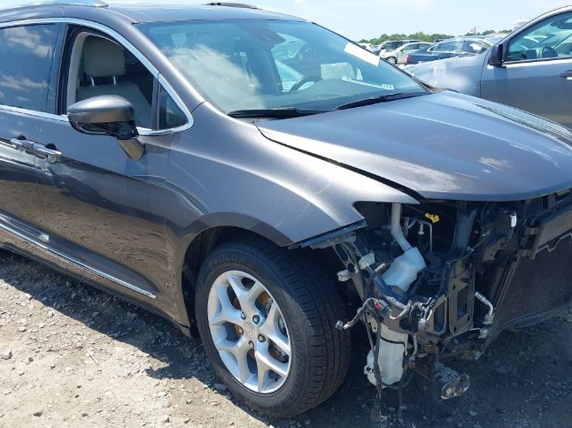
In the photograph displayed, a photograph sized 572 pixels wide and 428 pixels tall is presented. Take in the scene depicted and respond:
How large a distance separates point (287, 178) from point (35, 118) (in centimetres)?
193

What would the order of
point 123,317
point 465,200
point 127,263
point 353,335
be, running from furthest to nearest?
point 123,317, point 127,263, point 353,335, point 465,200

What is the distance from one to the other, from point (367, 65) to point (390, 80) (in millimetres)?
187

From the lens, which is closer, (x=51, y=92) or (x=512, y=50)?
(x=51, y=92)

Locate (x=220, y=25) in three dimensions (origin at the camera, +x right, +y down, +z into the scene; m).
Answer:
(-0.37, -1.09, 3.55)

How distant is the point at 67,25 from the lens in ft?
11.7

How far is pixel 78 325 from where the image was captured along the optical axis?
3882 mm

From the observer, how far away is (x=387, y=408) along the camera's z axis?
290 cm

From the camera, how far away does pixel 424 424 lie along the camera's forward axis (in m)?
2.76

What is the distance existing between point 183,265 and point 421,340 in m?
1.20

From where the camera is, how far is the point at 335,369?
2.59 meters

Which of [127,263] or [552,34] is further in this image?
[552,34]

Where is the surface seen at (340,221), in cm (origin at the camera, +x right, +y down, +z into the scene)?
(21, 3, 235)

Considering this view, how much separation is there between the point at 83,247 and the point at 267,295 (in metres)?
1.40

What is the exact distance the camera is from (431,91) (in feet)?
12.4

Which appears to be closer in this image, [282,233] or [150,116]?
[282,233]

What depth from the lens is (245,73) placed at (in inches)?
126

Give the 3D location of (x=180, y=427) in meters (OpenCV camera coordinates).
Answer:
(-0.49, 0.99, 2.86)

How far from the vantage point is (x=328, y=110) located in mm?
3007

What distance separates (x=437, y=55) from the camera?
64.5 ft

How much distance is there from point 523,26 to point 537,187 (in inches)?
191

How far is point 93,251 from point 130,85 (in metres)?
0.97

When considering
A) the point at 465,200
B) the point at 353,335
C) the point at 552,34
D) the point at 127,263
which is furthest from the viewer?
the point at 552,34
